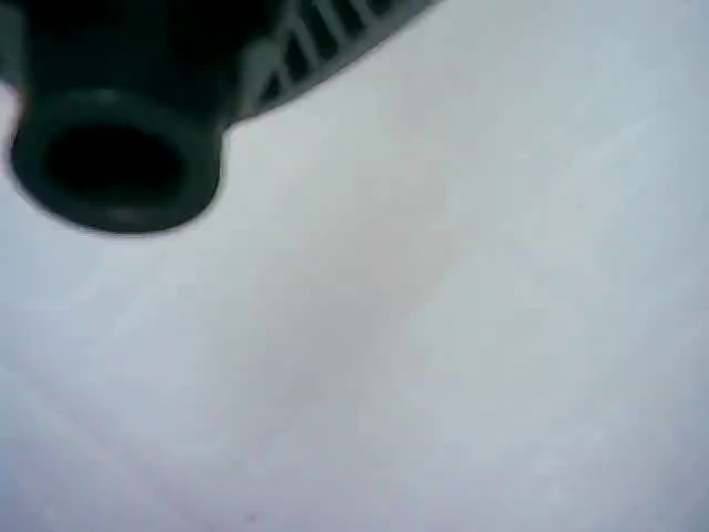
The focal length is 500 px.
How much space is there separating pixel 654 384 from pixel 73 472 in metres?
0.38

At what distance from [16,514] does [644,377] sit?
410 millimetres

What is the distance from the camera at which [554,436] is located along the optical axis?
1.078 feet

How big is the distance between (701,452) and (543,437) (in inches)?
4.14

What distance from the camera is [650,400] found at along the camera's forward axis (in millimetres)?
338

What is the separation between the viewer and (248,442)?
1.053 feet

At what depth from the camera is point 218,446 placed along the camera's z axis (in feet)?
1.05

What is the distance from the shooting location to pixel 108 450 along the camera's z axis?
317 mm

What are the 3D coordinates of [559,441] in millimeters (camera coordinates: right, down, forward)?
(137, 119, 327)

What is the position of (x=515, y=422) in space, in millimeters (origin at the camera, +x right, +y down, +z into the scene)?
(110, 108, 330)

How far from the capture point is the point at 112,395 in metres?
0.33

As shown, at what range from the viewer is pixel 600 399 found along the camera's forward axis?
338mm

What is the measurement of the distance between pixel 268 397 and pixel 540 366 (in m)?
0.18

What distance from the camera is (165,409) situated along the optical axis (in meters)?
0.33

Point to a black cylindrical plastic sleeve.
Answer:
(111, 161)
